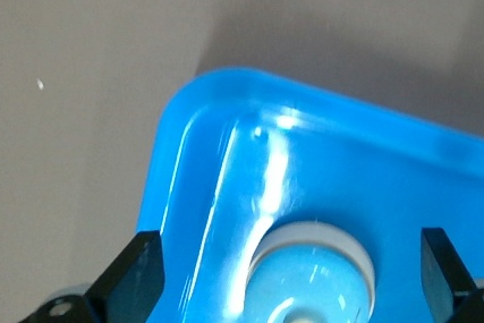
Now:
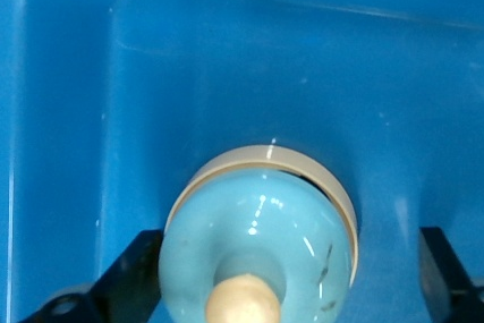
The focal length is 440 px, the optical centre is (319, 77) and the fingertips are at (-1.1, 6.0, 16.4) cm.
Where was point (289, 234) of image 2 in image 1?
[332, 292]
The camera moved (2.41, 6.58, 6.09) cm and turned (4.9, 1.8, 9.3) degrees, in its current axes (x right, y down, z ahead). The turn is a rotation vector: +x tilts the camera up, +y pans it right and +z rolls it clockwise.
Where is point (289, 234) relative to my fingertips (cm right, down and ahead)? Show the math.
In image 1: (332, 292)
Lens distortion: small
With the camera's turn undone = (332, 292) rotated by (-4.9, -1.8, -9.3) degrees = (358, 336)
Disparity in y = 336 − 234 = 102 px
Pixels from centre = 336 − 77 = 259 px
Depth = (focal length × move down − pixels from centre × move ahead) ÷ disparity = (440 × 6.58 − 259 × 6.09) ÷ 102 = (2895.2 − 1577.31) ÷ 102 = 1317.89 ÷ 102 = 12.9 cm
Right of the camera = (x − centre x) × depth ÷ focal length = (289 − 319) × 12.9 ÷ 440 = -0.9 cm
Down from the camera = (y − centre y) × depth ÷ focal length = (234 − 77) × 12.9 ÷ 440 = 4.6 cm
From the fingertips = (right, down, depth) − fingertips = (-0.9, 4.6, 12.9) − (-1.1, 6.0, 16.4) = (0.2, -1.4, -3.5) cm
Between the fingers? maybe
